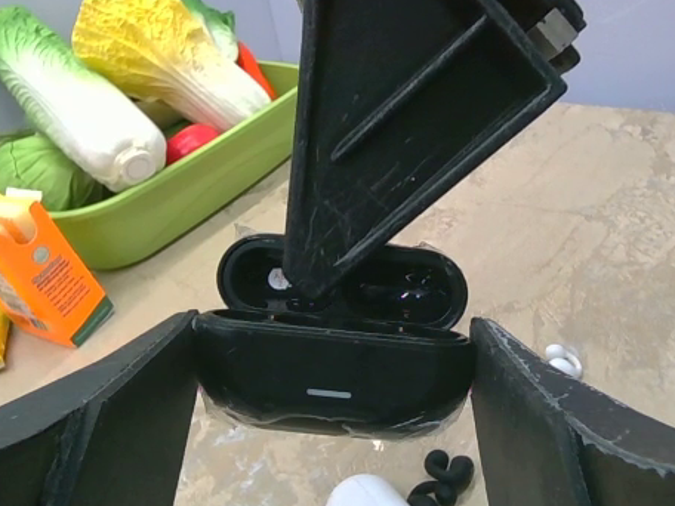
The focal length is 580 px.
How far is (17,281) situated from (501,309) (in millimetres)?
344

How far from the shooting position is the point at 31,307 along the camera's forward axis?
0.439 meters

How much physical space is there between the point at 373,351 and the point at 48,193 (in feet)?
1.602

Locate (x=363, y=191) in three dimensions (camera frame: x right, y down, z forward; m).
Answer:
(0.006, -0.015, 0.141)

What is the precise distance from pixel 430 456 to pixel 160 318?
258 millimetres

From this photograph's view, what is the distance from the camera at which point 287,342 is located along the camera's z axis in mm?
130

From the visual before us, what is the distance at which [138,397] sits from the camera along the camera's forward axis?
108 millimetres

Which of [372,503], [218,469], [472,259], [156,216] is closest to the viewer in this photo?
[372,503]

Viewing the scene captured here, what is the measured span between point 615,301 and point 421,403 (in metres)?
0.318

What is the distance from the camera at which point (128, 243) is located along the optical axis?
522 mm

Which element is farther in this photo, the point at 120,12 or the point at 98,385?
the point at 120,12

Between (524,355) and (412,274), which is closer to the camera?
(524,355)

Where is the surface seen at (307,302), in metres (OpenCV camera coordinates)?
(-0.008, 0.013, 0.147)

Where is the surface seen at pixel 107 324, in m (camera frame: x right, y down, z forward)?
(-0.188, 0.059, 0.482)

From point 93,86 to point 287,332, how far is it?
470mm

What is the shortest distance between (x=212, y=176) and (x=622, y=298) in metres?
0.377

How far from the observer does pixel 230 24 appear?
722 mm

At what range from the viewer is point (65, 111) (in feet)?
1.640

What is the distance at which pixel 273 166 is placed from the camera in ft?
2.109

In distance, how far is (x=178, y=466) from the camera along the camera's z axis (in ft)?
0.436

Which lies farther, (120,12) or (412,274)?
(120,12)

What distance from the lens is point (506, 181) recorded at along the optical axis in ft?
1.798

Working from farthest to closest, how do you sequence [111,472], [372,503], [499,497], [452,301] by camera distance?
[372,503] → [452,301] → [499,497] → [111,472]
